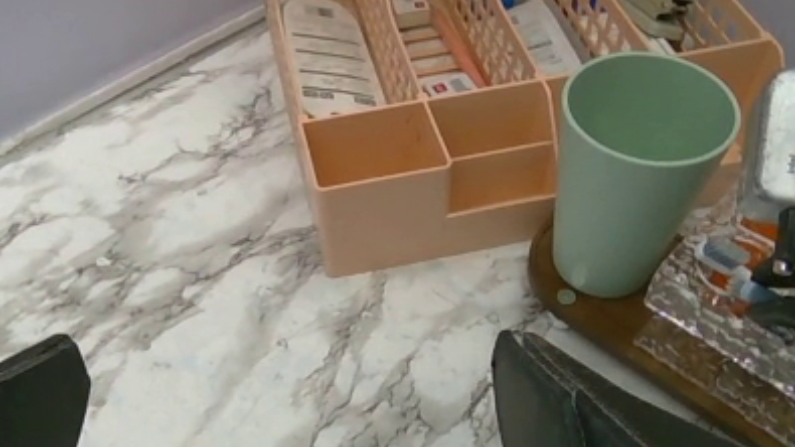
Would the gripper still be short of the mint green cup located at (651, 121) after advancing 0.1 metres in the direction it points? yes
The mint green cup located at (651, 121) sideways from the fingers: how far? right 194 millimetres
